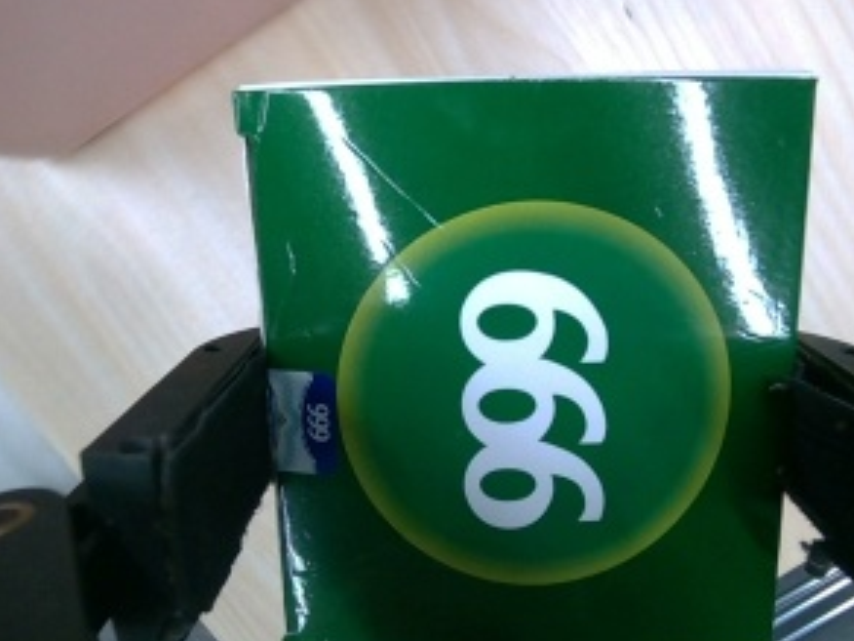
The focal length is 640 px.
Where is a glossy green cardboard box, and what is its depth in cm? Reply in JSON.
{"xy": [530, 235], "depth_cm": 7.5}
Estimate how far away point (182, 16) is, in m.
0.197
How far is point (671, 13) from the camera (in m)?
0.250
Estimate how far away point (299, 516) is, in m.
0.082
